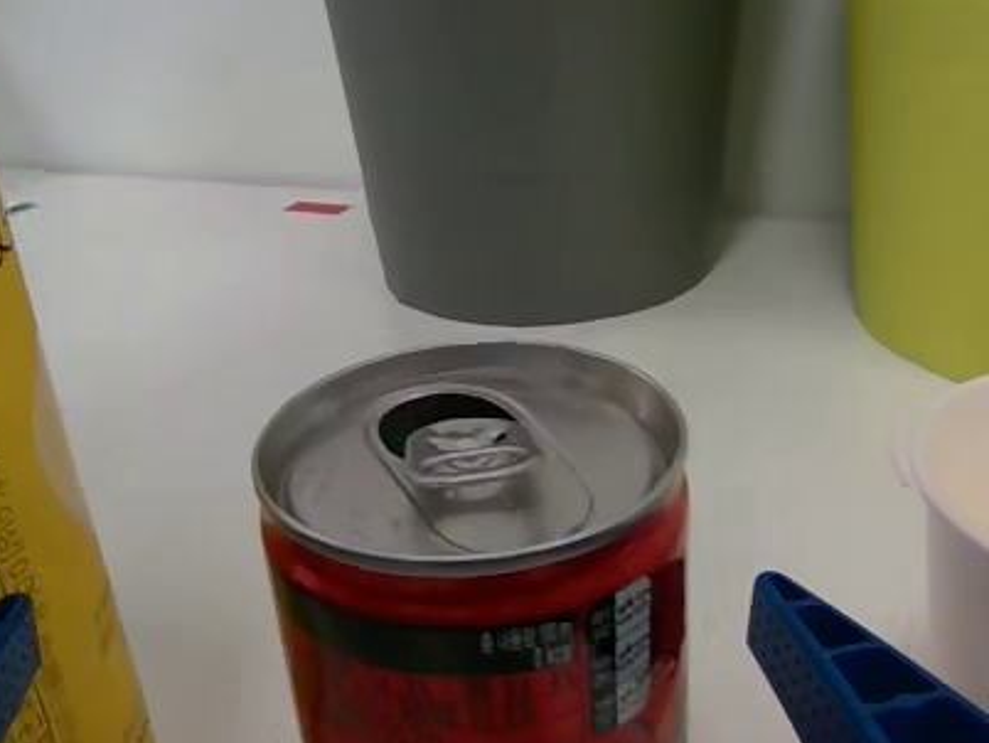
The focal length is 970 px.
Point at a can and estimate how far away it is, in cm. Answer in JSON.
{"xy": [483, 616], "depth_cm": 9.6}
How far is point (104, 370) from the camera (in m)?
0.41
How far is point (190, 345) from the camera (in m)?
0.43
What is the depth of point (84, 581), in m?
0.15
